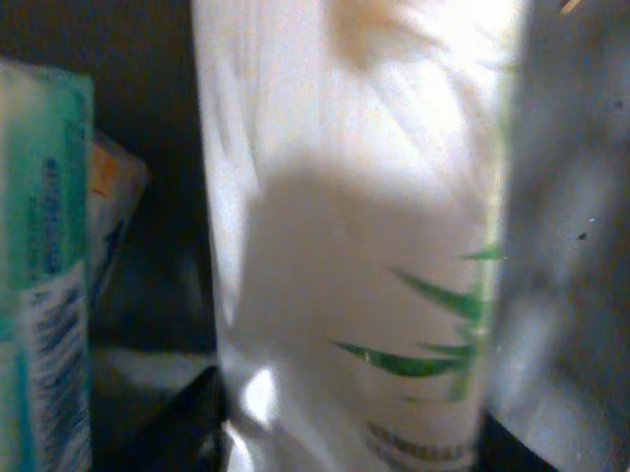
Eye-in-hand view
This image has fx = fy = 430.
camera to the point at (201, 275) distance pls
A: 10.5 centimetres
B: 20.8 centimetres
C: 81.7 centimetres
D: 41.2 centimetres
Answer:
A
Depth to the point at (188, 317), please.
A: 10.6 centimetres
B: 7.1 centimetres
C: 15.9 centimetres
Answer:
A
Find the distance between the point at (193, 412) and the camera.
A: 7.4 centimetres
B: 4.0 centimetres
C: 2.1 centimetres
D: 13.8 centimetres
Answer:
A
camera to the point at (180, 314) distance pls
A: 10.6 centimetres
B: 22.2 centimetres
Answer:
A
Tell me how far into the scene the point at (192, 430) sits, measured from the camera.
A: 7.3 centimetres
B: 26.2 centimetres
C: 13.8 centimetres
D: 49.7 centimetres
Answer:
A
What's the distance between the point at (192, 430) and the point at (188, 317)?
A: 3.7 centimetres
B: 2.2 centimetres
Answer:
A
